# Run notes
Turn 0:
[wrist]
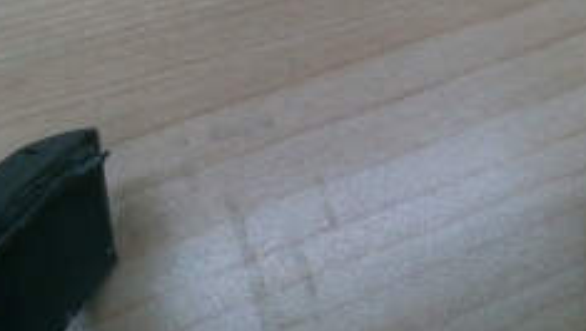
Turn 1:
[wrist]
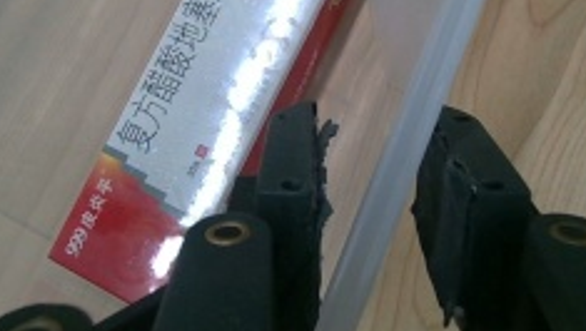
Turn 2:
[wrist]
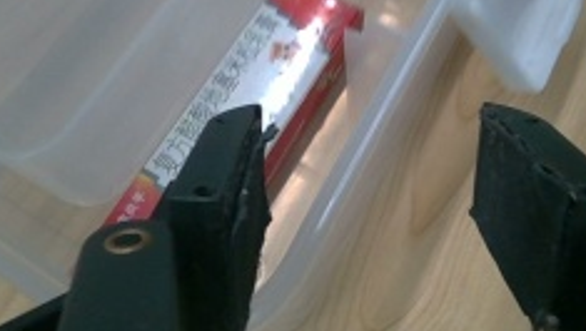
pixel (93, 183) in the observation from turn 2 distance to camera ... 24.0cm
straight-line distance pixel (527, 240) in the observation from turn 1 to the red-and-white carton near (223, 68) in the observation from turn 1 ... 10.4cm
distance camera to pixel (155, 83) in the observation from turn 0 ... 11.3cm
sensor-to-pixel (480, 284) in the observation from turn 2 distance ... 20.9cm
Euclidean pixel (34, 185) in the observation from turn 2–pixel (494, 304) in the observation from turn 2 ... 19.9cm
